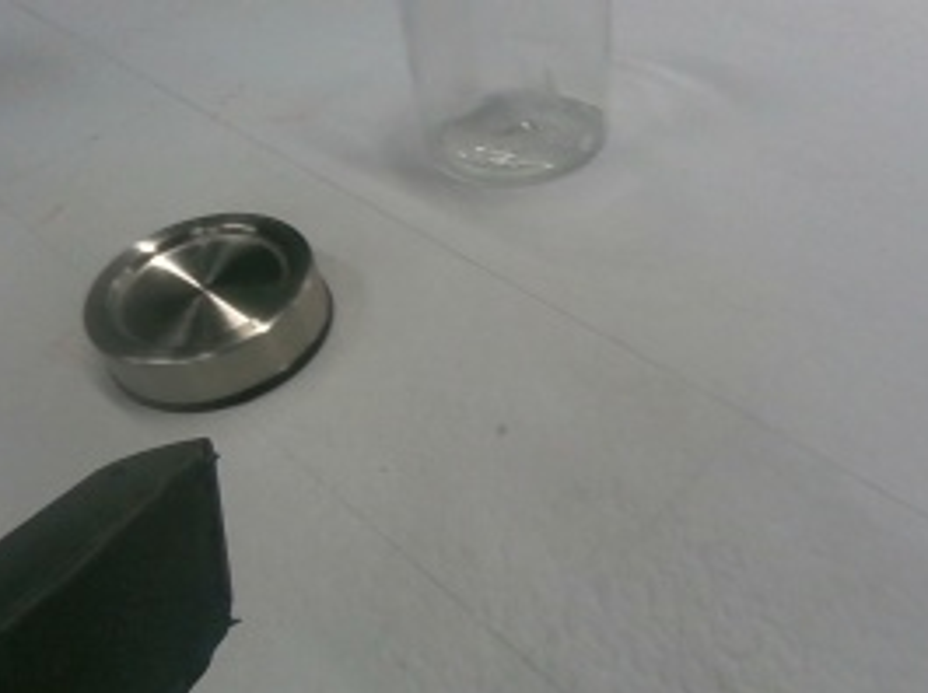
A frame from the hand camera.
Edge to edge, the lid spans 6.5cm.
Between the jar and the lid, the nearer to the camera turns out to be the lid.
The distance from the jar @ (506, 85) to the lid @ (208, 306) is 12.9cm.
